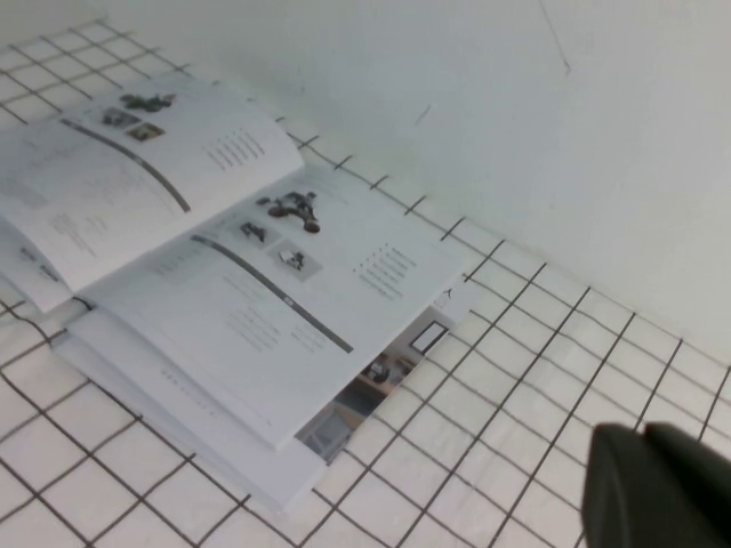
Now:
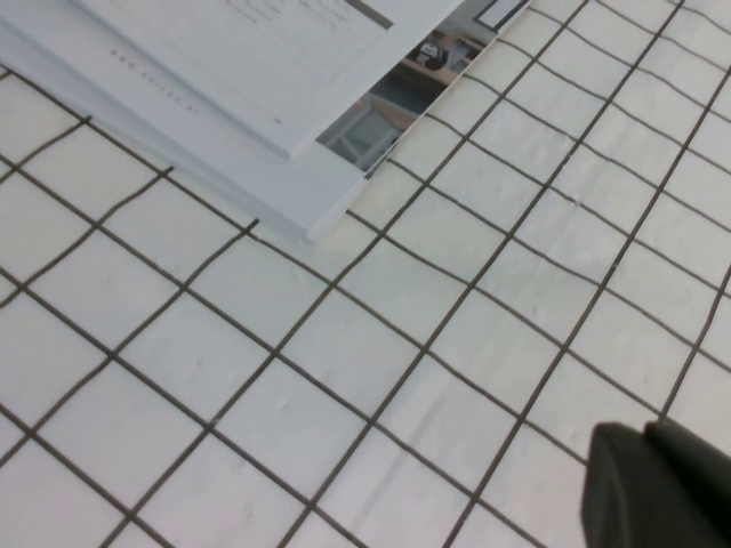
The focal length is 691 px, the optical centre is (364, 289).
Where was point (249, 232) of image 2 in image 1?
[243, 504]
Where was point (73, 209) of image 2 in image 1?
[126, 486]
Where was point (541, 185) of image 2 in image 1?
[449, 471]
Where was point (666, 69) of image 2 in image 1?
[543, 382]
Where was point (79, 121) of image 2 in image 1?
[134, 418]
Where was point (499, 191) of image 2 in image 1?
[419, 476]
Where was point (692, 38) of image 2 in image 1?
[564, 358]
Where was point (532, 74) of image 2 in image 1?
[447, 385]
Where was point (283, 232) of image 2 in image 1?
[267, 505]
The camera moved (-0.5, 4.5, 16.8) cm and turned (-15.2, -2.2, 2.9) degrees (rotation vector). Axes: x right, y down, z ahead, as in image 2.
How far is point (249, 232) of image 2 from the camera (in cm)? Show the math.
Same point in image 1: (243, 504)
Lens distortion: small
With the camera's turn undone = (243, 504) rotated by (15.2, 2.2, -2.9) degrees = (281, 318)
Shift in y = 318 - 232 = 86 px
Pixels from centre = 318 - 289 = 29 px
Depth = (focal length · move down - pixels from centre · move ahead) / shift = (691 · 4.5 - 29 · 16.8) / 86 = (3109.5 - 487.2) / 86 = 2622.3 / 86 = 30.5 cm
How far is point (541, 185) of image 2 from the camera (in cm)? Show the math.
Same point in image 1: (449, 471)
Lens distortion: small
With the camera's turn undone = (449, 471) rotated by (15.2, 2.2, -2.9) degrees = (477, 279)
Shift in y = 279 - 185 = 94 px
Pixels from centre = 279 - 289 = -10 px
Depth = (focal length · move down - pixels from centre · move ahead) / shift = (691 · 4.5 - (-10) · 16.8) / 94 = (3109.5 - (-168)) / 94 = 3277.5 / 94 = 34.9 cm
